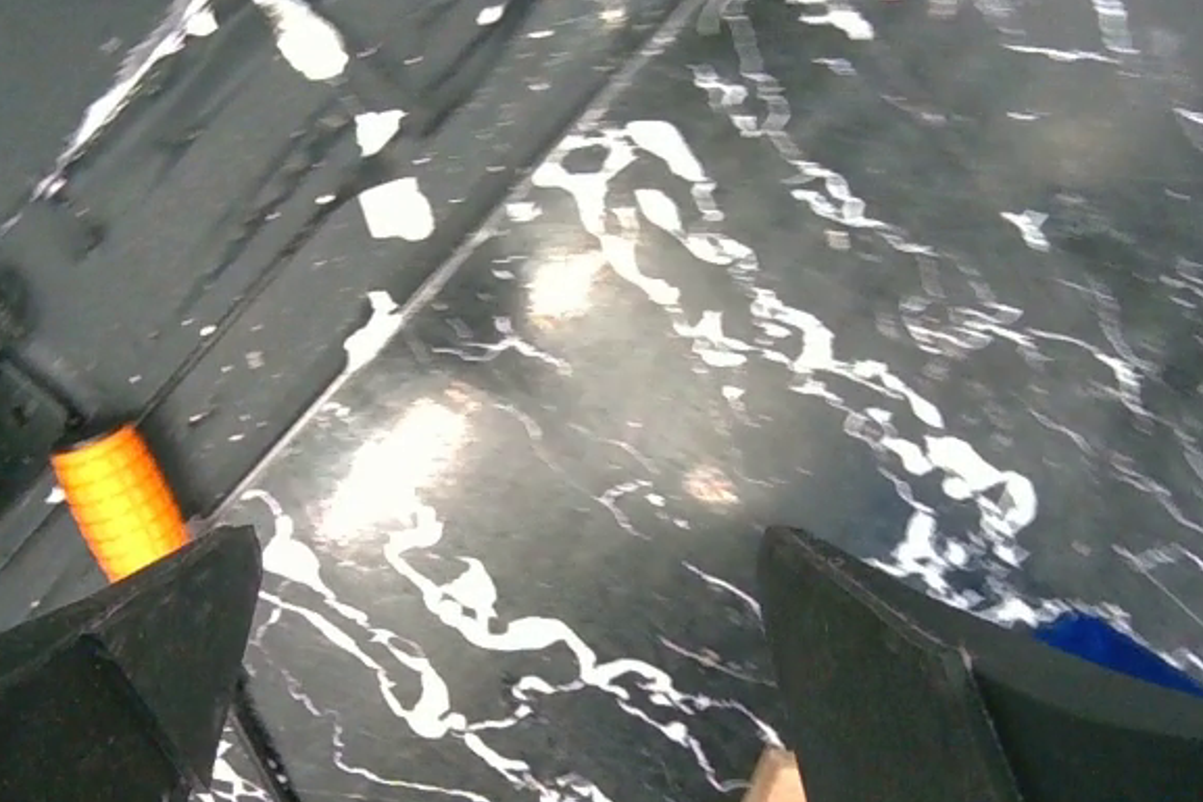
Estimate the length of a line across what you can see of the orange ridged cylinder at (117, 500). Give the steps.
Physical size ≈ 2.6 cm
Edges: (77, 520), (163, 478)
Apparent size = √((163 − 77)² + (520 − 478)²) = 96 px
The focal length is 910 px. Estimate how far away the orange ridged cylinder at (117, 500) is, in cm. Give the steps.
Depth = focal length × physical size / apparent size = 910 × 2.6 / 96 = 24.6 cm
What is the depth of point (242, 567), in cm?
14.2
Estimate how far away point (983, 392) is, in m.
0.314
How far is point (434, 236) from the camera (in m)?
0.284
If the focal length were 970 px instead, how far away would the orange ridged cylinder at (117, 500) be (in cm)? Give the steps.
Depth = focal length × physical size / apparent size = 970 × 2.6 / 96 = 26.3 cm
